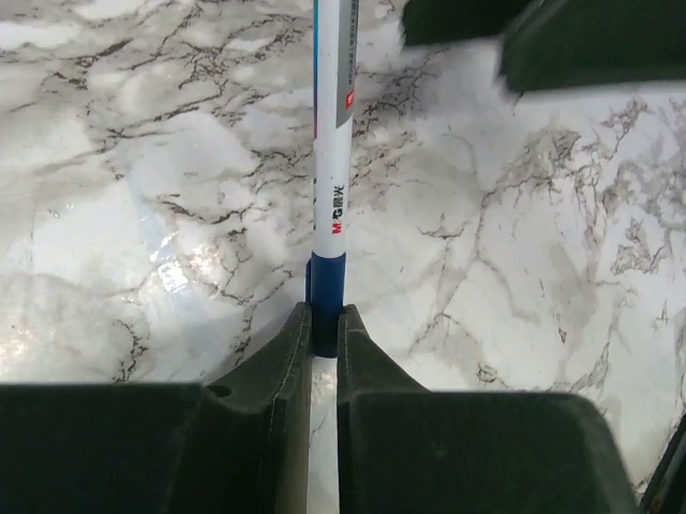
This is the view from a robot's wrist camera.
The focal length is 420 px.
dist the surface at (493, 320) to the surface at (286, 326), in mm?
127
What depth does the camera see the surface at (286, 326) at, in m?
0.121
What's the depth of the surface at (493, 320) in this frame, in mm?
209
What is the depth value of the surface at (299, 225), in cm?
16.4
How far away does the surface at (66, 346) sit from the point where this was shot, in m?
0.116
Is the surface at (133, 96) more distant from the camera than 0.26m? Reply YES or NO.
NO
